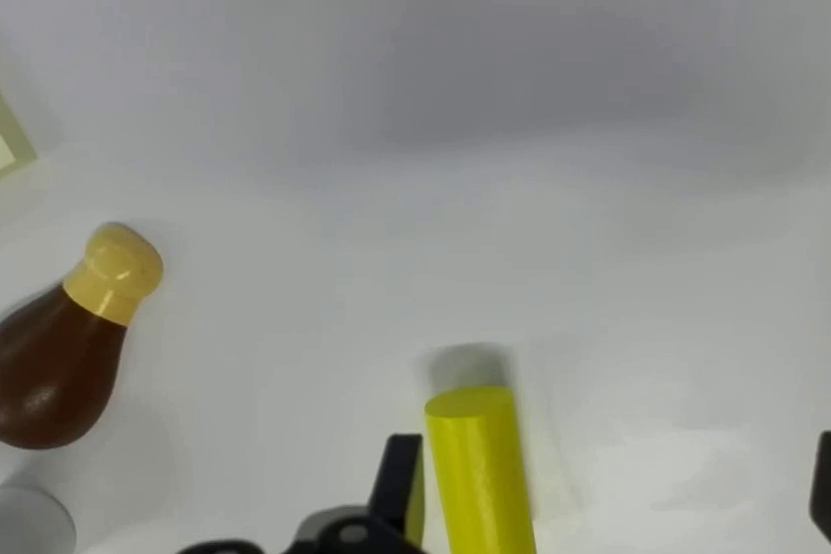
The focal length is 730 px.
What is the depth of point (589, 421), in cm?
25.5
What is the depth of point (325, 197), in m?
0.228
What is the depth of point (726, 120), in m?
0.219
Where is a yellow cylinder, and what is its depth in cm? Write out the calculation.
Position in the image: (473, 433)
Endpoints: (440, 490), (524, 478)
Span in pixels = sqrt((524 - 440)**2 + (490 - 478)**2) = 85 px
Real span ~ 2.7 cm
Distance = focal length * real span / span in pixels = 730 * 2.7 / 85 = 23.2 cm
